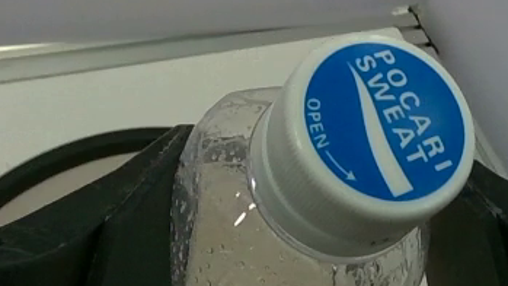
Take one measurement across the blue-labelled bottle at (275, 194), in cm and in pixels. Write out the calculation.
Real span ≈ 5.5 cm
Edge pixels: (184, 154), (423, 260)
Span in pixels = √((423 − 184)² + (260 − 154)²) = 261 px
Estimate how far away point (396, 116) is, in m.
0.088
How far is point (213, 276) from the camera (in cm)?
11.2
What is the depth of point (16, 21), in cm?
55.2
